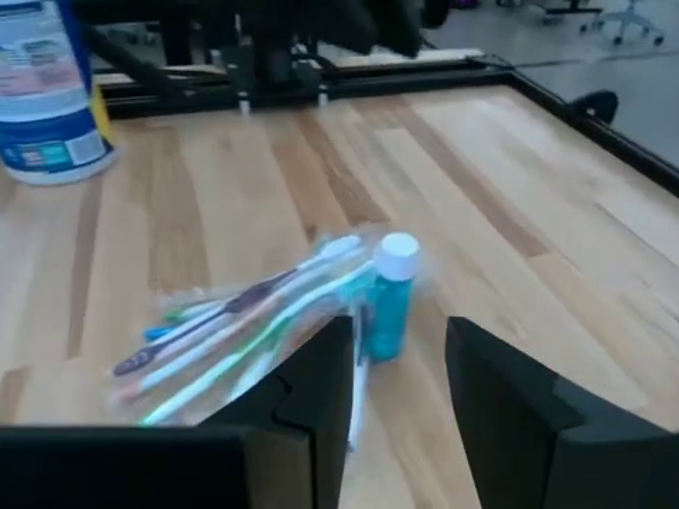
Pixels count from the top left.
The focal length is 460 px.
The photo places the small teal bottle at (392, 296) at a depth of 282 millimeters.
Straight-line distance, the small teal bottle at (392, 296) to the spot at (597, 340): 172 millimeters.
Comparing the spot at (559, 398) with the spot at (628, 126), the object at greater depth is the spot at (628, 126).
Given the spot at (674, 154) and the spot at (597, 340), the farther one from the lens is the spot at (674, 154).
Between the spot at (628, 255) and the spot at (483, 308), the one closer to the camera is the spot at (483, 308).
